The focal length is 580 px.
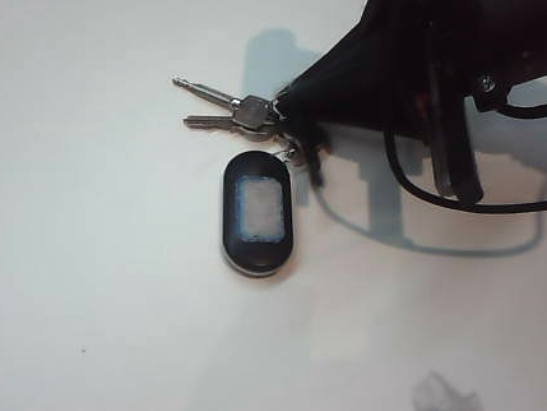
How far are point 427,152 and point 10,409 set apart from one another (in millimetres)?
251

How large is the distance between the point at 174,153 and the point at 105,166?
0.122 ft

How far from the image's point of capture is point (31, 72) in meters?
0.328

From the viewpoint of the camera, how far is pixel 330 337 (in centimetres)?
27.6

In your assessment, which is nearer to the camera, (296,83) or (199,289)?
(199,289)

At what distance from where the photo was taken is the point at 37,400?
0.244 meters

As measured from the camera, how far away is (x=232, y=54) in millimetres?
357

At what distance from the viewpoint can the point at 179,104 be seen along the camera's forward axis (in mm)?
332

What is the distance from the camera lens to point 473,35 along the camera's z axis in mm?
237

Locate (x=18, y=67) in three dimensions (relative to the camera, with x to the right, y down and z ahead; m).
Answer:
(-0.145, -0.079, 0.328)

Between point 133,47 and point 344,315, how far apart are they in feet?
0.661

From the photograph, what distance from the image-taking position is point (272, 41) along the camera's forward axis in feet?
1.204

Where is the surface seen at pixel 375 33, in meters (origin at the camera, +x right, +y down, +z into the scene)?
(0.047, -0.079, 0.267)

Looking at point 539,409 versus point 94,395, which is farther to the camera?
point 539,409

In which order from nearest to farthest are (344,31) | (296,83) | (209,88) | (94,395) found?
1. (94,395)
2. (296,83)
3. (209,88)
4. (344,31)

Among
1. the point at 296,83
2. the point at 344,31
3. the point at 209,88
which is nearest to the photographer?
the point at 296,83

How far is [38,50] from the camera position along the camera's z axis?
33.6 cm

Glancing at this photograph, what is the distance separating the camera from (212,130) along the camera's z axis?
12.83 inches

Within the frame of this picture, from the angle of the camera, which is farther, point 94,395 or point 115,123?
point 115,123

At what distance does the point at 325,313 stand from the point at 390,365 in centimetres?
3.8

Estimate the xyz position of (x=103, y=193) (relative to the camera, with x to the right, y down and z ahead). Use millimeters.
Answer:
(-87, -6, 296)

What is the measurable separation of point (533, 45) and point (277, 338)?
16.7cm

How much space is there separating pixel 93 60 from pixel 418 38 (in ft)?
0.629
